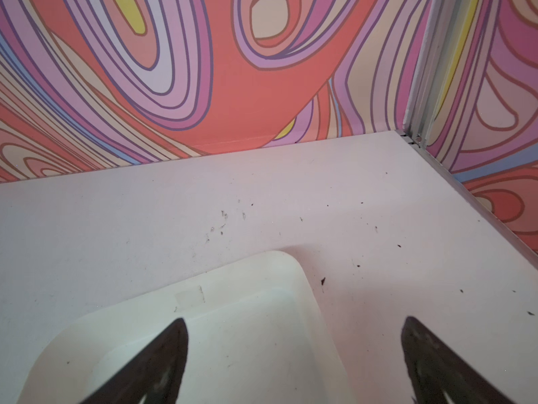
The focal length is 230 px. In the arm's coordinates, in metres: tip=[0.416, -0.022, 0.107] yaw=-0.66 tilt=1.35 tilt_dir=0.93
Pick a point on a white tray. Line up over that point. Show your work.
White tray: at (262, 354)
Going straight down, the gripper lands at: (301, 395)
Offset right in the picture ≈ -0.030 m
Offset up in the picture ≈ 0.025 m
Picture right, in the arm's axes = (cos(yaw), sin(yaw)) = (cos(-0.66), sin(-0.66)) = (0.790, -0.613)
Picture up, in the arm's axes = (-sin(yaw), cos(yaw)) = (0.613, 0.790)
Move = offset right × picture right + offset up × picture up = -0.030 × (0.790, -0.613) + 0.025 × (0.613, 0.790) = (-0.008, 0.038) m
Goal = tip + move = (0.416, -0.022) + (-0.008, 0.038) = (0.408, 0.016) m
Distance to move = √((-0.008)² + 0.038²) = 0.039 m
Lined up to begin with (within 0.02 m)? 0.039 ≥ 0.02, so no
